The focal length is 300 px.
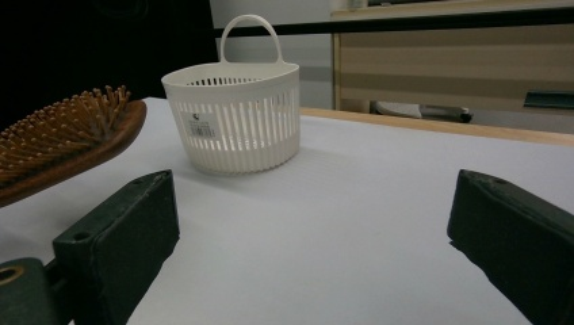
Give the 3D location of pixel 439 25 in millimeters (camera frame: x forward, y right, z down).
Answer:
(915, 480, -430)

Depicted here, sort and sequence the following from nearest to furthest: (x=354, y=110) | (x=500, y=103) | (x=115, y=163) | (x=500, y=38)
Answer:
(x=115, y=163) → (x=500, y=38) → (x=500, y=103) → (x=354, y=110)

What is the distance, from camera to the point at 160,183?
0.081 meters

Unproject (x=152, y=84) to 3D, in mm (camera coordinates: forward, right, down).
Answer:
(1541, -704, -409)

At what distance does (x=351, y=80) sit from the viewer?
4.797ft

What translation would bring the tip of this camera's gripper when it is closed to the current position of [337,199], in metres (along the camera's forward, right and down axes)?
(0.157, 0.038, 0.028)

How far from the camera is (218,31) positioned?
1.349 meters

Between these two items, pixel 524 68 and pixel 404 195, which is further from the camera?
pixel 524 68

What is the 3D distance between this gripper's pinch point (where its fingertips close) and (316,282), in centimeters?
10.7

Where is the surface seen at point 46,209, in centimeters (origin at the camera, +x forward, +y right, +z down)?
(29.7, -24.4, 4.8)

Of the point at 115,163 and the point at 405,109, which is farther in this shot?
the point at 405,109

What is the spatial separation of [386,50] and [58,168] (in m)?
1.364

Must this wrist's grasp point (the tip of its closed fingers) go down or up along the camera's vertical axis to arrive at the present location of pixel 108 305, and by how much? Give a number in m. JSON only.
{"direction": "down", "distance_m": 0.023}

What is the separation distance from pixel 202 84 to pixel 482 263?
38.3 cm

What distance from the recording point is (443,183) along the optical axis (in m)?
0.277

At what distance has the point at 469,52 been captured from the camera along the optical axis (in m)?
1.160

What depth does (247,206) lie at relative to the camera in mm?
273

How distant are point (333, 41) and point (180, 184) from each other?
50.57 inches

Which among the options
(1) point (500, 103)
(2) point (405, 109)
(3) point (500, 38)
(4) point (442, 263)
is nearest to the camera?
(4) point (442, 263)

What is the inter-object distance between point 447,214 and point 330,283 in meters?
0.118

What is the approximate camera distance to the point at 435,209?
245 millimetres

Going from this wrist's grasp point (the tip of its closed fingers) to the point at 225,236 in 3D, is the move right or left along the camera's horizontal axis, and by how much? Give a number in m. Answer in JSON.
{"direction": "left", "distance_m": 0.058}

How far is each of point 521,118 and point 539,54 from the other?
26.2 cm

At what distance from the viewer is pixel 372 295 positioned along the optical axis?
179mm

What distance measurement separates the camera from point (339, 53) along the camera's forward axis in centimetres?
142.3

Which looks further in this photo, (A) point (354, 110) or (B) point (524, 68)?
(A) point (354, 110)

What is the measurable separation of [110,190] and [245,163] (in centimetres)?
15.2
